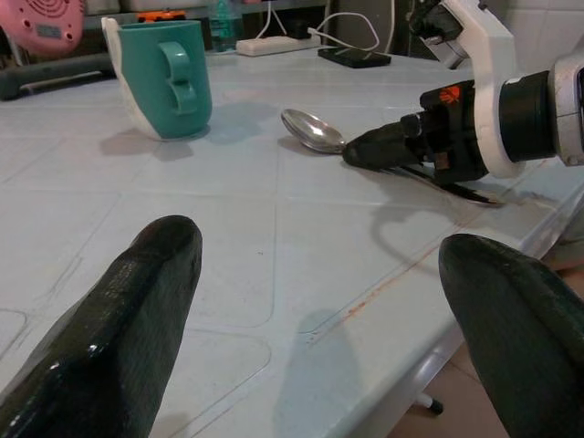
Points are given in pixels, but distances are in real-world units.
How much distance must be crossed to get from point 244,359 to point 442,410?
888mm

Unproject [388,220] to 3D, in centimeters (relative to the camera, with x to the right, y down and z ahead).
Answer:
(5.5, 0.1, 22.4)

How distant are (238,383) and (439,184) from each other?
188mm

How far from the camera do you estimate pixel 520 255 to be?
78 millimetres

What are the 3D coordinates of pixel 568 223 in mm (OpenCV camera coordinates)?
(177, 3, 239)

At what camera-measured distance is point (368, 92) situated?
47.0 cm

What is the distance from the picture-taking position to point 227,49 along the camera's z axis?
765mm

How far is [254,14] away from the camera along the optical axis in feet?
2.80

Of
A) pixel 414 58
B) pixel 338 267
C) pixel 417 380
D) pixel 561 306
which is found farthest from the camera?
pixel 414 58

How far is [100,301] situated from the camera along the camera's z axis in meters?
0.06

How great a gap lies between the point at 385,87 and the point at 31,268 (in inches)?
17.42

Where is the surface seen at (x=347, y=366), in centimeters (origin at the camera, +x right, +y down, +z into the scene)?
(1.9, 5.7, 14.2)

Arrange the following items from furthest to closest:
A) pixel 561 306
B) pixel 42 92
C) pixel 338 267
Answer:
pixel 42 92 → pixel 338 267 → pixel 561 306

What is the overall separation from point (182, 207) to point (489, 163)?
190mm

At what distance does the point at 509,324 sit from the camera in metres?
0.07

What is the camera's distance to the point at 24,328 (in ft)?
0.53

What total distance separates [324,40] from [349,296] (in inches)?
30.22

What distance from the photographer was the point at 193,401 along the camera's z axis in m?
0.13

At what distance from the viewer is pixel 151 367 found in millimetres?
69

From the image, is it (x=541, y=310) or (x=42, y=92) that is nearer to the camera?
(x=541, y=310)

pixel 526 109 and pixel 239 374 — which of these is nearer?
pixel 239 374

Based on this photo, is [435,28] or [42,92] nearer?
[435,28]
